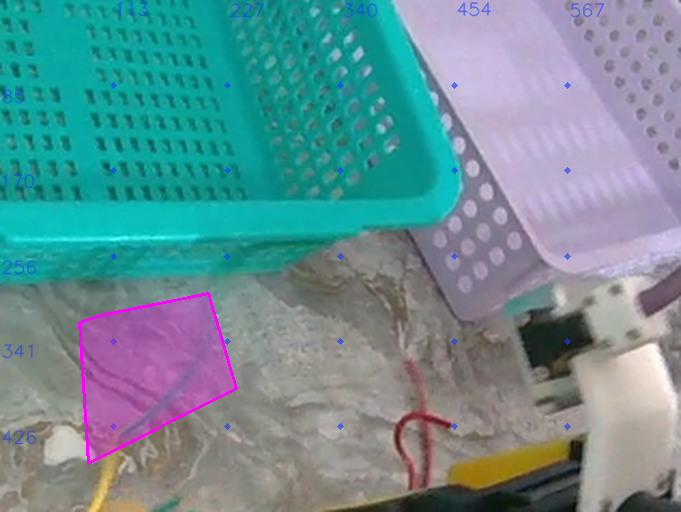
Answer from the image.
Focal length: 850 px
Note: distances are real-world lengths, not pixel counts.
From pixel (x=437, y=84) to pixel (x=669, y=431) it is 9.2 inches.
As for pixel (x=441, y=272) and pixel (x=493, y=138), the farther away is pixel (x=493, y=138).
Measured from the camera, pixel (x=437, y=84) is 17.8 inches away.
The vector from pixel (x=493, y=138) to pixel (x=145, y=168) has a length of 9.8 inches.
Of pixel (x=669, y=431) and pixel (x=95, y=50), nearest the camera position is pixel (x=669, y=431).
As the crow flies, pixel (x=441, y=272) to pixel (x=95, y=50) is 8.9 inches.
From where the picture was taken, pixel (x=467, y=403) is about 18.0 inches away.
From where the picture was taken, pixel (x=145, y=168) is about 17.1 inches away.
